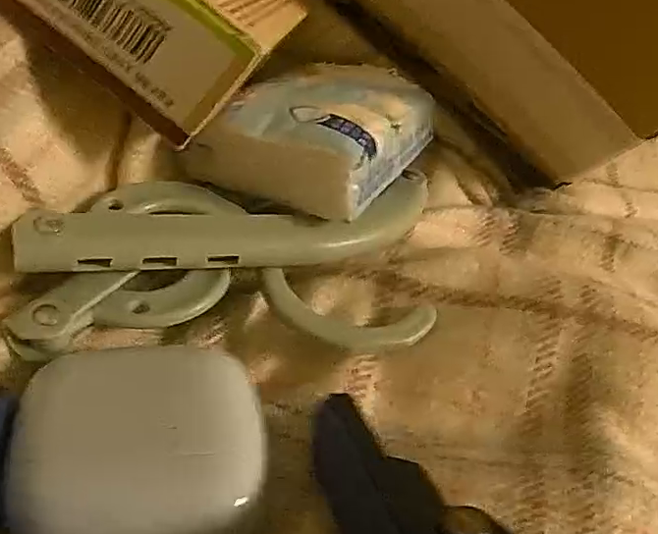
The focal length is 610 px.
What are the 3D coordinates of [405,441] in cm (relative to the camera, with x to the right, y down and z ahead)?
(1.7, 3.6, 12.4)

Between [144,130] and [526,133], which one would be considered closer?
[144,130]

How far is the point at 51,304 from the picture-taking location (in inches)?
4.66

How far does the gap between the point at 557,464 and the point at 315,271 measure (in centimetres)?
7.7

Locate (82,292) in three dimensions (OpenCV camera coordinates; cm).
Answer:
(-5.3, 0.6, 12.3)

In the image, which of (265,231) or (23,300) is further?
(265,231)

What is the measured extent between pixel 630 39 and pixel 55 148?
17.1 centimetres

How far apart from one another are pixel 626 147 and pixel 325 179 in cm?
12.5

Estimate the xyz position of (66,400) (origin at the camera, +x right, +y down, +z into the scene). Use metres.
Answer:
(-0.045, 0.024, 0.098)

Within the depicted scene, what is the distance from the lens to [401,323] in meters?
0.148

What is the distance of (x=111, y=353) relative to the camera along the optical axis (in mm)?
109

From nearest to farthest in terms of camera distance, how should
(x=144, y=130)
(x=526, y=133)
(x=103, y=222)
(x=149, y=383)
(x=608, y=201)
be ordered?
(x=149, y=383) < (x=103, y=222) < (x=144, y=130) < (x=526, y=133) < (x=608, y=201)

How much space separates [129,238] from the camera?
12.7 centimetres

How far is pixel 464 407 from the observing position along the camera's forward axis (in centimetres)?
13.5

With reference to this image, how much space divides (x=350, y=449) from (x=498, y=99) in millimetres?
156

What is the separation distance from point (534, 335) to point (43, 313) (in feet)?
0.386

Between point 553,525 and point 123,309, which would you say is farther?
point 123,309

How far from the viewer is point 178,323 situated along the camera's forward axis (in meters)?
0.136

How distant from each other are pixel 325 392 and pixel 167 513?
0.166 feet

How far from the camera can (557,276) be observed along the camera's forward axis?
0.166 m

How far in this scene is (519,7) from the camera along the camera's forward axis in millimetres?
177

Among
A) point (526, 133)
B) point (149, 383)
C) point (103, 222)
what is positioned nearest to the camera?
point (149, 383)

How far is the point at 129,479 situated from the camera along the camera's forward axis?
0.299 ft
